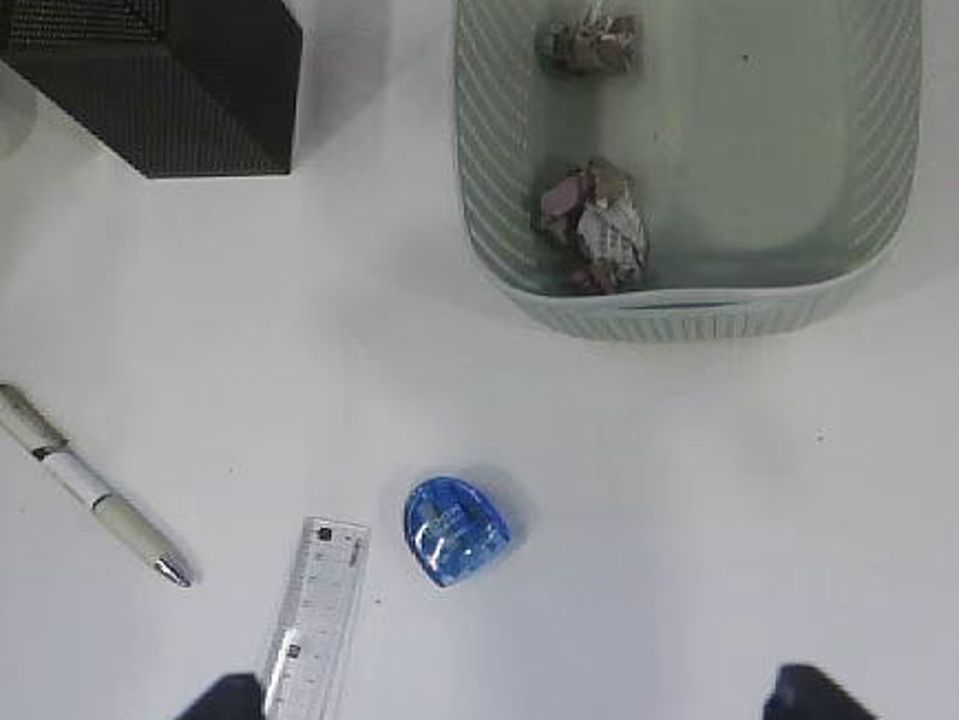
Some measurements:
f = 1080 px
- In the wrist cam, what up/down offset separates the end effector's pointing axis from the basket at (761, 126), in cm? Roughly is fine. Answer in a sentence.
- Relative to where the jaws point in the wrist view, the basket at (761, 126) is 2 cm up.
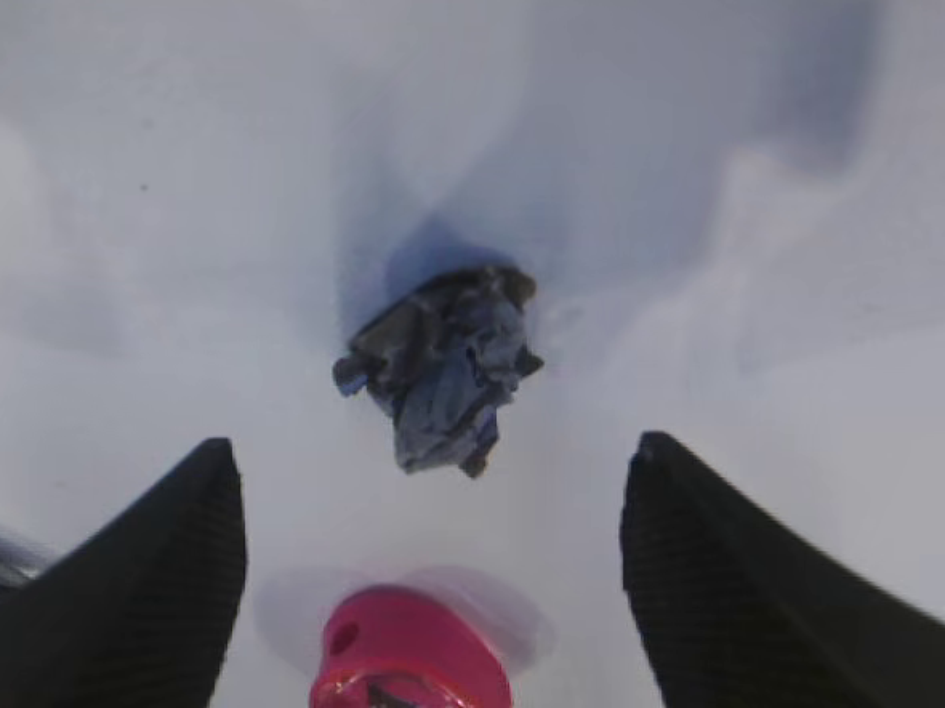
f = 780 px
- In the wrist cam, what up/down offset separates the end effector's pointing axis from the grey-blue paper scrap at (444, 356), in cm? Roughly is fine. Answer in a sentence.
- Relative to where the jaws point in the wrist view, the grey-blue paper scrap at (444, 356) is 1 cm up.
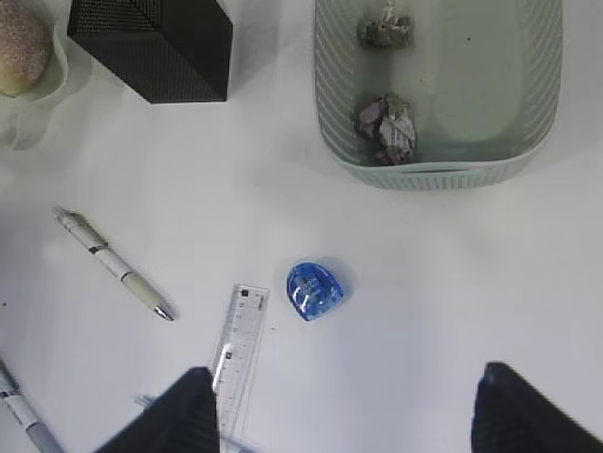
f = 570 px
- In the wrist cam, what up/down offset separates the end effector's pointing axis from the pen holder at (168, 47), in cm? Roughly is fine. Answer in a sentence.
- Relative to where the jaws point in the wrist view, the pen holder at (168, 47) is 4 cm up.
